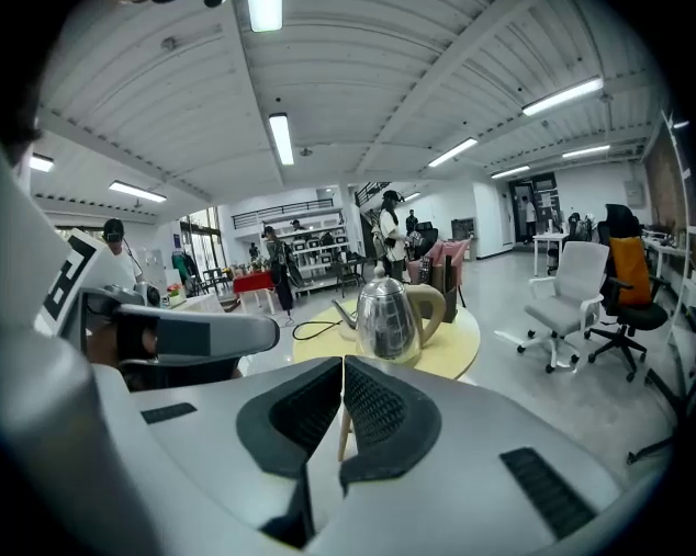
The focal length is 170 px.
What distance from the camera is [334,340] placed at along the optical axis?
0.49m

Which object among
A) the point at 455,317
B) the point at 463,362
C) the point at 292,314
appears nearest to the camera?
the point at 463,362

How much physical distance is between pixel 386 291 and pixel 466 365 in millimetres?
235

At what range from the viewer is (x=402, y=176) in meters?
4.12

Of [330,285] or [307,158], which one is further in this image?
[330,285]

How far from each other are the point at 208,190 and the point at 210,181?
1.467 ft

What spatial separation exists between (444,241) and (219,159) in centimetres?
389.2

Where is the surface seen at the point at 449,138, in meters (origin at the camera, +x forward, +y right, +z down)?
(2.409, 2.054, -2.778)

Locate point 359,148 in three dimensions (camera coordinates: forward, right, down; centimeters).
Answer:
(279.0, 24.2, -258.4)

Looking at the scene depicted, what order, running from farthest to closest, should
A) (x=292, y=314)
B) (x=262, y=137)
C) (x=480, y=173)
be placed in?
(x=480, y=173), (x=292, y=314), (x=262, y=137)

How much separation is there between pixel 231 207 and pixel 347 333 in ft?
23.38

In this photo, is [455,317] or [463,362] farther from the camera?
[455,317]

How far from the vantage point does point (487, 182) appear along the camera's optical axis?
144.88 inches

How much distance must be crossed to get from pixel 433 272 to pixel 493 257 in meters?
5.63

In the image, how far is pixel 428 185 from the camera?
4561 mm

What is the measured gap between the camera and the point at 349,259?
129.66 inches

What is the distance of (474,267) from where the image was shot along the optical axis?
3.64 meters

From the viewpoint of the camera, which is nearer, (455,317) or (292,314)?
(455,317)

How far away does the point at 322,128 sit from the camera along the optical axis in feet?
6.67

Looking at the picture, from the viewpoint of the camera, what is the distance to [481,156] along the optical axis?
9.499 ft

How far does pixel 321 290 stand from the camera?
12.493ft

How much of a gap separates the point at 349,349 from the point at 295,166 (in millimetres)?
3874

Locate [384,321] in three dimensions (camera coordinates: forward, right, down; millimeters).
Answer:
(323, 74, 88)
